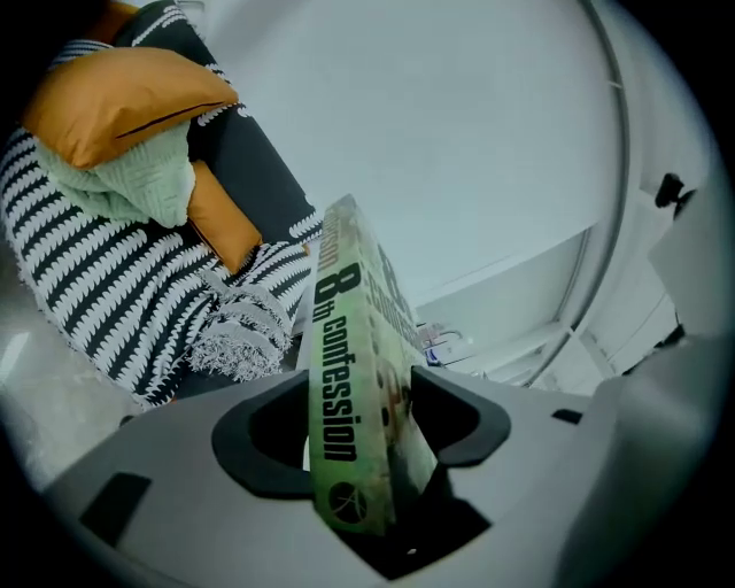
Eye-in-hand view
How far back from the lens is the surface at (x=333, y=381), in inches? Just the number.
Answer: 2.7
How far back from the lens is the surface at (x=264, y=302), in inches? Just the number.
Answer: 13.9
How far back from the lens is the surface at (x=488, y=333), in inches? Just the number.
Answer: 56.2
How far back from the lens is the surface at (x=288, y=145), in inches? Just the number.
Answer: 18.1
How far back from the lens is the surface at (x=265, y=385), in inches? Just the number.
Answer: 2.6
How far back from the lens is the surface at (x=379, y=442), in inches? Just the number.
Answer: 1.9
